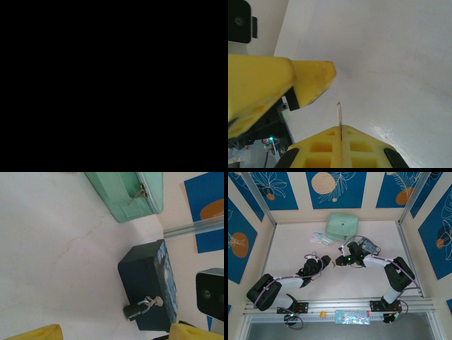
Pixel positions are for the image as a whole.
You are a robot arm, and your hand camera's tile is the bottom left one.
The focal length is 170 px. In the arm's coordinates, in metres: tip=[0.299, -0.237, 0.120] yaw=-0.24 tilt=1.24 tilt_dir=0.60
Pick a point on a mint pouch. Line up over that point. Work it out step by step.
Mint pouch: at (121, 189)
Going straight down, the gripper lands at: (2, 332)
Error right in the picture ≈ 0.108 m
Error up in the picture ≈ 0.209 m
Picture right, in the arm's axes = (cos(yaw), sin(yaw)) = (cos(-0.24), sin(-0.24)) = (0.971, -0.238)
Picture up, in the arm's axes = (-sin(yaw), cos(yaw)) = (0.238, 0.971)
Move = error right × picture right + error up × picture up = 0.108 × (0.971, -0.238) + 0.209 × (0.238, 0.971) = (0.155, 0.177) m
Goal = tip + move = (0.299, -0.237) + (0.155, 0.177) = (0.454, -0.060) m
Length of the move = √(0.155² + 0.177²) = 0.235 m
Lined up before the move (within 0.02 m)? 0.235 ≥ 0.02, so no
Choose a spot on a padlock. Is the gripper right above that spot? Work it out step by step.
Padlock: at (135, 309)
Going straight down, the gripper lands at: (2, 332)
Error right in the picture ≈ 0.229 m
Error up in the picture ≈ 0.037 m
Picture right, in the arm's axes = (cos(yaw), sin(yaw)) = (cos(-0.24), sin(-0.24)) = (0.971, -0.238)
Picture up, in the arm's axes = (-sin(yaw), cos(yaw)) = (0.238, 0.971)
Move = error right × picture right + error up × picture up = 0.229 × (0.971, -0.238) + 0.037 × (0.238, 0.971) = (0.231, -0.019) m
Goal = tip + move = (0.299, -0.237) + (0.231, -0.019) = (0.530, -0.256) m
Length of the move = √(0.231² + (-0.019)²) = 0.232 m
Lined up (within 0.02 m)? 0.232 ≥ 0.02, so no
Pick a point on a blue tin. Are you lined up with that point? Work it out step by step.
Blue tin: at (145, 273)
Going straight down, the gripper lands at: (2, 332)
Error right in the picture ≈ 0.205 m
Error up in the picture ≈ 0.097 m
Picture right, in the arm's axes = (cos(yaw), sin(yaw)) = (cos(-0.24), sin(-0.24)) = (0.971, -0.238)
Picture up, in the arm's axes = (-sin(yaw), cos(yaw)) = (0.238, 0.971)
Move = error right × picture right + error up × picture up = 0.205 × (0.971, -0.238) + 0.097 × (0.238, 0.971) = (0.222, 0.045) m
Goal = tip + move = (0.299, -0.237) + (0.222, 0.045) = (0.521, -0.192) m
Length of the move = √(0.222² + 0.045²) = 0.227 m
Lined up (within 0.02 m)? 0.227 ≥ 0.02, so no
